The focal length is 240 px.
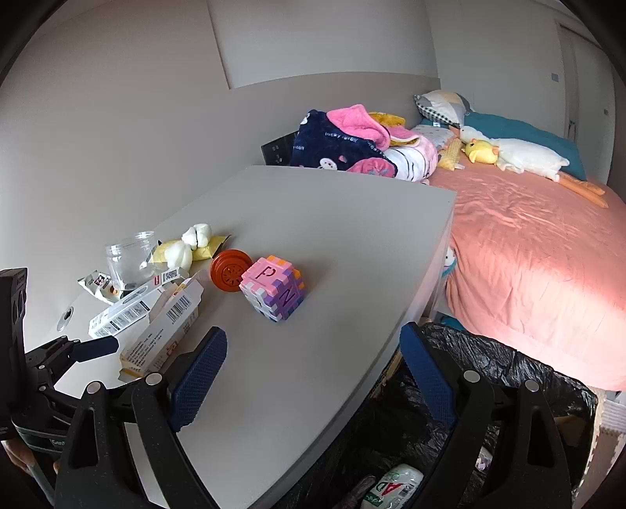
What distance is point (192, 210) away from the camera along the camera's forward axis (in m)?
0.447

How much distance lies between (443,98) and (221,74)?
165.5cm

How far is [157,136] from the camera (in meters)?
0.366

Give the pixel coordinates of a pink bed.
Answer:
(528, 255)

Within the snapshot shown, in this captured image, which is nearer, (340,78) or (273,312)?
(273,312)

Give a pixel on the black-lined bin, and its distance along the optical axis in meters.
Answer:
[489, 368], 0.216 meters

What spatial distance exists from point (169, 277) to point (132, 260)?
0.238ft

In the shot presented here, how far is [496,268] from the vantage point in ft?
1.921

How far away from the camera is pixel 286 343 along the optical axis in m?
0.189

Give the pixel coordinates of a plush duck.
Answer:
(524,157)

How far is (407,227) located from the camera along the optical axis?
26.8cm

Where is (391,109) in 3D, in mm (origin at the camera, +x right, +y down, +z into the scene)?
(431, -855, 1079)

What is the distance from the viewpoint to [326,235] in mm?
284

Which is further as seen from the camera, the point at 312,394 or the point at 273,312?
the point at 273,312

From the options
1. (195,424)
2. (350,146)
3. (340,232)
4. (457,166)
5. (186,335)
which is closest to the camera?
(195,424)

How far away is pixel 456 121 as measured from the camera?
4.068 ft

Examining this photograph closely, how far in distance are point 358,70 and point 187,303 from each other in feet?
3.581

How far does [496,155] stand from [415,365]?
1454mm

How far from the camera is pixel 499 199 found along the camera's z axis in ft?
2.453

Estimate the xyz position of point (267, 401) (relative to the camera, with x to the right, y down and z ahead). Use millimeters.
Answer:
(-34, 101, 153)

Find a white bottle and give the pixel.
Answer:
(395,486)
